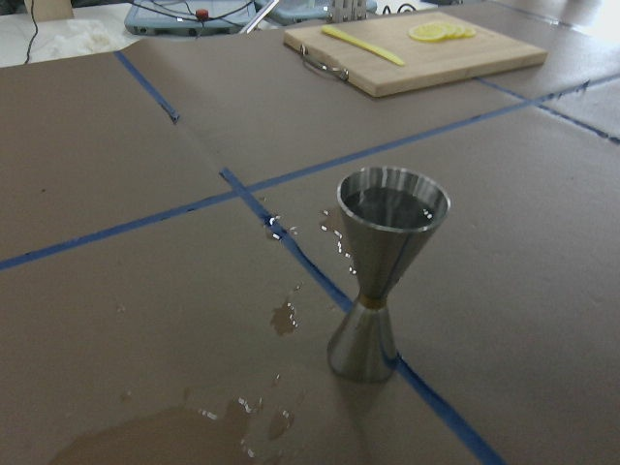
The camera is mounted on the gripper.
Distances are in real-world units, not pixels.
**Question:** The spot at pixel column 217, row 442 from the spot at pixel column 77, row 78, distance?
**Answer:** About 50.4 cm

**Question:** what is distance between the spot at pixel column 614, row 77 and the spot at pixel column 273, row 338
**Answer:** About 66.8 cm

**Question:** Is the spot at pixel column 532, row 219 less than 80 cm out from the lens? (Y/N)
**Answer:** Y

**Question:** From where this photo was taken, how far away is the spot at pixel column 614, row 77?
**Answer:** About 65.3 cm

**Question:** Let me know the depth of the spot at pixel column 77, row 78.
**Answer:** About 55.4 cm

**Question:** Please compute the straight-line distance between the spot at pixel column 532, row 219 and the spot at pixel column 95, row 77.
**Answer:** About 52.2 cm

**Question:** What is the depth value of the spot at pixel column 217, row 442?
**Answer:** About 22.5 cm

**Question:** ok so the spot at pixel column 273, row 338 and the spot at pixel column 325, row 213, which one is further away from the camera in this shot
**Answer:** The spot at pixel column 325, row 213

